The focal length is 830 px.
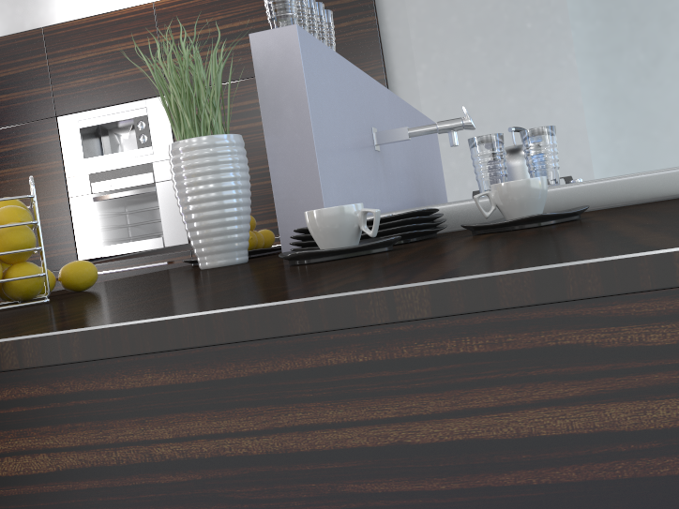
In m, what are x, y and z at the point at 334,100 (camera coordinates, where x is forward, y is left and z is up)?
(1.83, 0.01, 0.34)

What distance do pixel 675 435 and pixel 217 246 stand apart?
1.19 meters

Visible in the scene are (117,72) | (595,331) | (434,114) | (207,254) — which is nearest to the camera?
(595,331)

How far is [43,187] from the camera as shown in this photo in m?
5.51

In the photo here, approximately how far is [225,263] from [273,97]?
13.4 inches

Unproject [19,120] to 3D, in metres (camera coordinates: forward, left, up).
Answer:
(5.52, 2.13, 0.89)

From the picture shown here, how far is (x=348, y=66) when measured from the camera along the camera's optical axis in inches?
80.0

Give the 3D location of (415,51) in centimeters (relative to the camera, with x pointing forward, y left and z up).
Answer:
(493, -46, 122)

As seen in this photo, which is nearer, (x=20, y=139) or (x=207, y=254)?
(x=207, y=254)

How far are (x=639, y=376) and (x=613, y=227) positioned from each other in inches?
13.6

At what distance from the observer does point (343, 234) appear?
1.06 metres

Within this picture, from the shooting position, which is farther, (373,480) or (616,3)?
(616,3)

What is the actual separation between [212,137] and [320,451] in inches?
43.7

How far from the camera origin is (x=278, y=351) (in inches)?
20.1

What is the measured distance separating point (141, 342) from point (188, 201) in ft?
3.46

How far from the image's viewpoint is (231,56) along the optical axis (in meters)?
5.14

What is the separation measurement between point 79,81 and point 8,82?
0.52 meters

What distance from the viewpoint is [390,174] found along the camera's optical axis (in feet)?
7.85

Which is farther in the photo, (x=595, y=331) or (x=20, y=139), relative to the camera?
(x=20, y=139)

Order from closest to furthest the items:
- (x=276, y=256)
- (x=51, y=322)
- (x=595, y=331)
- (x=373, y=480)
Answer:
(x=595, y=331) → (x=373, y=480) → (x=51, y=322) → (x=276, y=256)

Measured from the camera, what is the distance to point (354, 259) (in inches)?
38.1

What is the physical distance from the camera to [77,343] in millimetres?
535

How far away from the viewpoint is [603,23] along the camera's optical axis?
5.48 m
